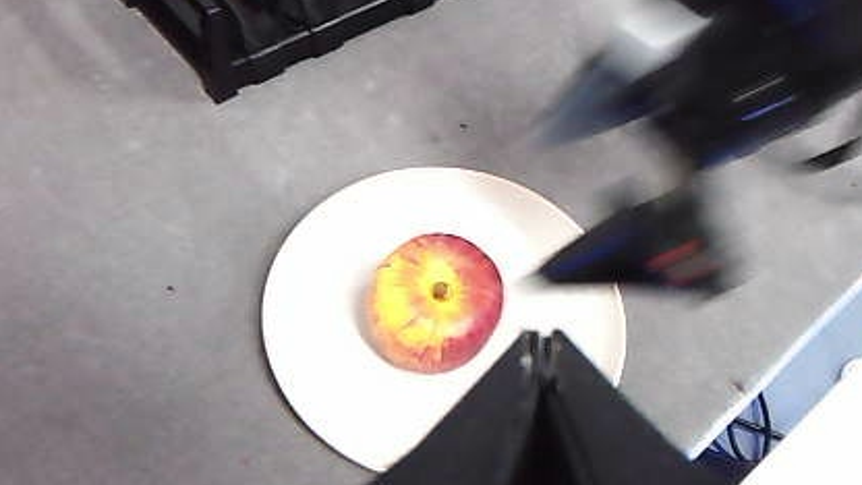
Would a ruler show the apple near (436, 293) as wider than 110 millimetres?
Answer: no
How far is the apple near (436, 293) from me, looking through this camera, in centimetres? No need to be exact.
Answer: 48 centimetres from the camera.
